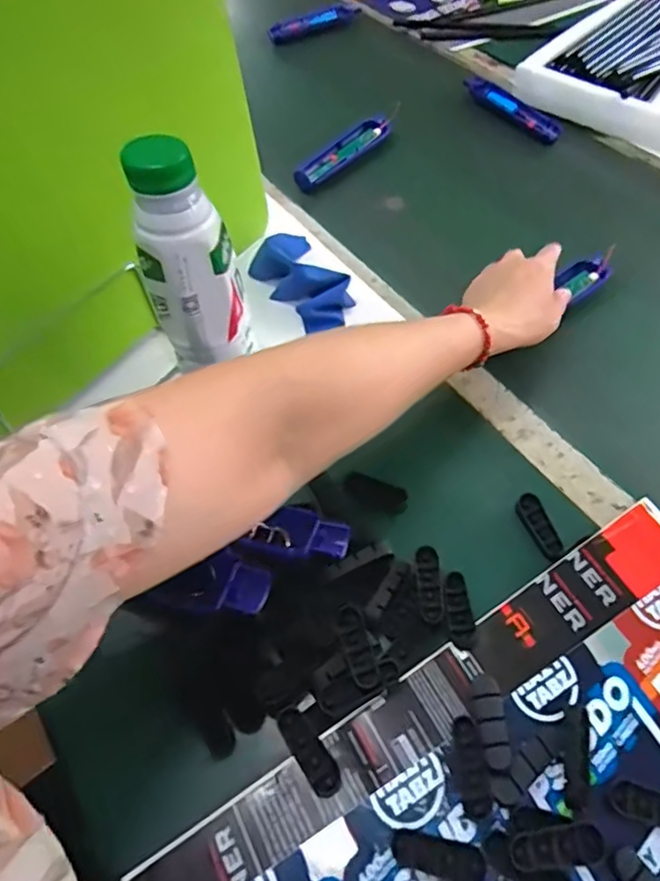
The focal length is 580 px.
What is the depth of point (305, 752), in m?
0.316
